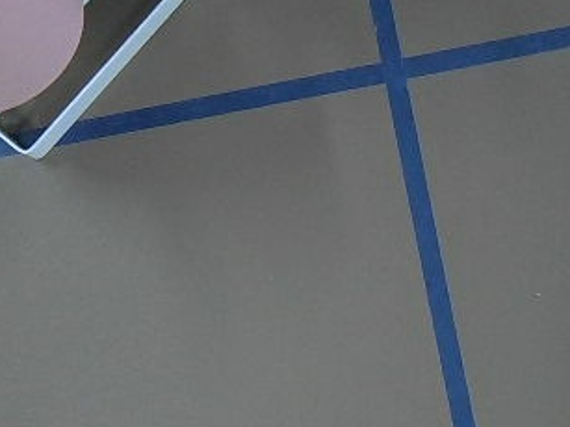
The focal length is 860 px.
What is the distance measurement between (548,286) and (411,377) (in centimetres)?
7.6

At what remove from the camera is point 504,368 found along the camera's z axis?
0.38 meters

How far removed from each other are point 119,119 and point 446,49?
15.5cm

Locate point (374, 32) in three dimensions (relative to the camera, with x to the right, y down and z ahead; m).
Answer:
(0.042, -0.084, 0.407)

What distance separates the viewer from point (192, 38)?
41.6 centimetres

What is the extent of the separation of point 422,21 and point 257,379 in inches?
7.19

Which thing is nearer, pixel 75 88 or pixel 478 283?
pixel 478 283

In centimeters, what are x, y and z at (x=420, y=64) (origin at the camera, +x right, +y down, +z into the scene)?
(6.3, -6.9, 40.3)

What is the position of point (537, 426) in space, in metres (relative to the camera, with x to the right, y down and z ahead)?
(0.115, 0.097, 0.378)

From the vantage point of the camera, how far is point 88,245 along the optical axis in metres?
0.41

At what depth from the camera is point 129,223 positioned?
0.41 metres

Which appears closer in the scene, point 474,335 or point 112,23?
point 474,335

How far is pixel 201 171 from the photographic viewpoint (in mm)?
408

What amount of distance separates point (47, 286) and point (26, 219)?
0.106ft

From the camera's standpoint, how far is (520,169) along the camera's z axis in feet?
1.29

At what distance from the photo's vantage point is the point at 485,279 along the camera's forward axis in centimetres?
38.9

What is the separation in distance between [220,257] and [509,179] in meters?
0.14

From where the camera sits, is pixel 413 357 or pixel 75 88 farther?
pixel 75 88

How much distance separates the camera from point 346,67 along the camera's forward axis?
1.335 feet

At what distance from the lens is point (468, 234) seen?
1.286ft

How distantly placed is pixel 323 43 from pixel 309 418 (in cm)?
17.3
